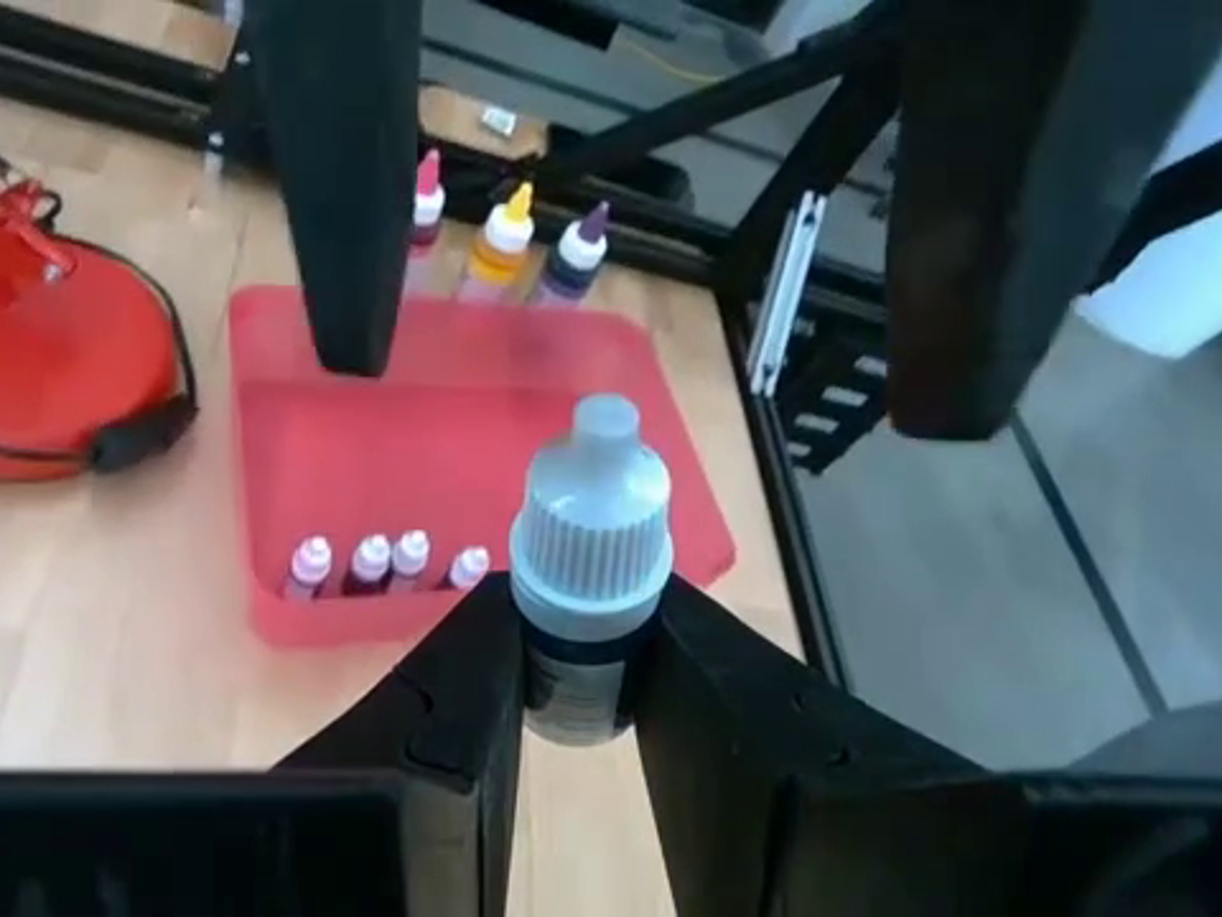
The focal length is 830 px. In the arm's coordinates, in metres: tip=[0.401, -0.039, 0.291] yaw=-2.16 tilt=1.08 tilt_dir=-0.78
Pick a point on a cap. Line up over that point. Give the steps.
Cap: at (591, 546)
Where the gripper would land: (582, 610)
Gap right in the picture ~ -0.011 m
Gap up in the picture ~ -0.010 m (measured parallel to the ground, though from here the point appears above the landing spot)
Picture right, in the arm's axes = (cos(yaw), sin(yaw)) = (cos(-2.16), sin(-2.16)) = (-0.556, -0.831)
Picture up, in the arm's axes = (-sin(yaw), cos(yaw)) = (0.831, -0.556)
Move = gap right * picture right + gap up * picture up = -0.011 * (-0.556, -0.831) + (-0.010) * (0.831, -0.556) = (-0.002, 0.015) m
New position = tip + move = (0.401, -0.039) + (-0.002, 0.015) = (0.399, -0.024) m
Length of the move = sqrt((-0.002)**2 + 0.015**2) = 0.015 m
Lined up before the move (within 0.02 m)? 0.015 < 0.02, so yes
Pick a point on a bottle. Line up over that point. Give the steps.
Bottle: at (568, 271)
Where the gripper would land: (582, 610)
Gap right in the picture ~ 0.100 m
Gap up in the picture ~ 0.369 m
Picture right, in the arm's axes = (cos(yaw), sin(yaw)) = (cos(-2.16), sin(-2.16)) = (-0.556, -0.831)
Picture up, in the arm's axes = (-sin(yaw), cos(yaw)) = (0.831, -0.556)
Move = gap right * picture right + gap up * picture up = 0.100 * (-0.556, -0.831) + 0.369 * (0.831, -0.556) = (0.251, -0.288) m
New position = tip + move = (0.401, -0.039) + (0.251, -0.288) = (0.652, -0.327) m
Length of the move = sqrt(0.251**2 + (-0.288)**2) = 0.382 m
Lined up before the move (within 0.02 m)? 0.382 >= 0.02, so no
